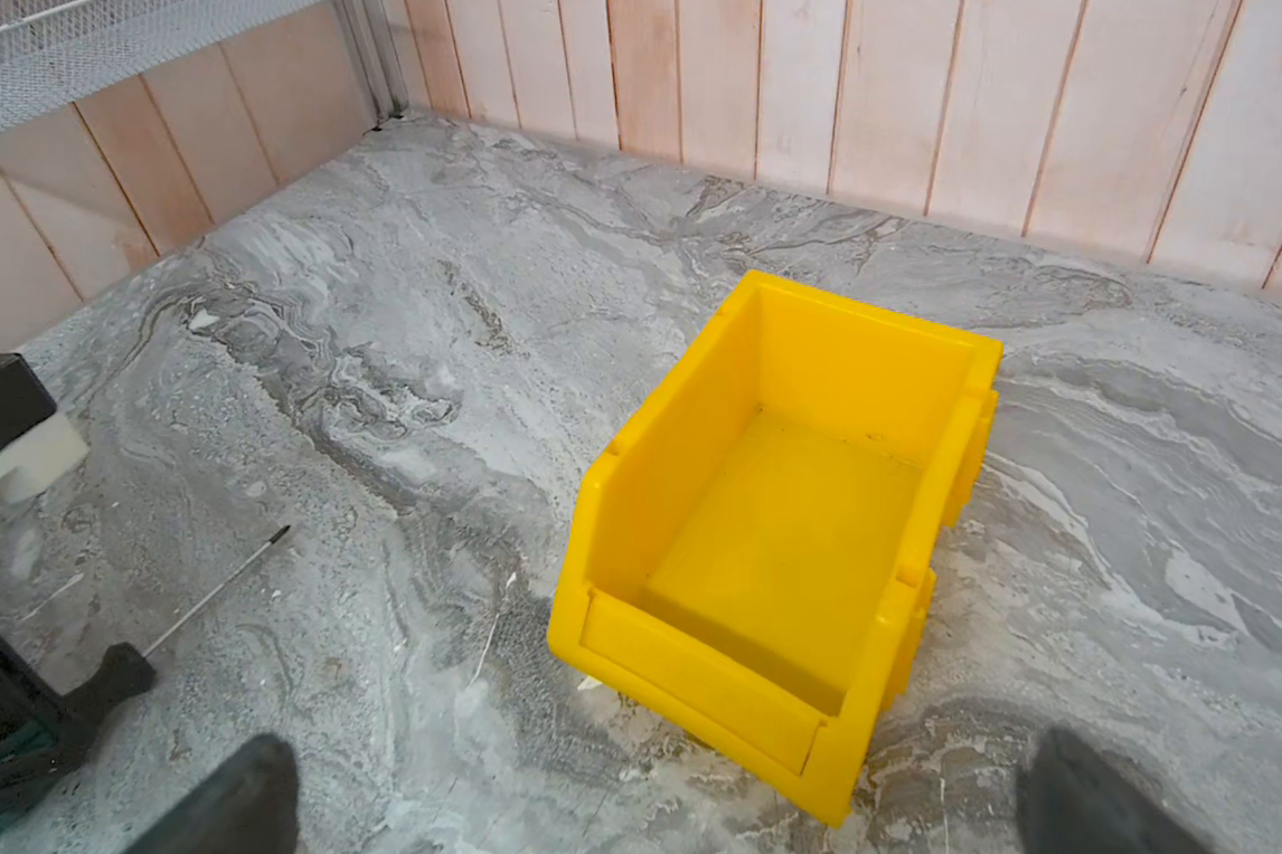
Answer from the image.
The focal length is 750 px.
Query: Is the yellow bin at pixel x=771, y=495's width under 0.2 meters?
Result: Yes
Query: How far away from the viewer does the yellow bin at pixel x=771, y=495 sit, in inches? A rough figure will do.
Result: 14 inches
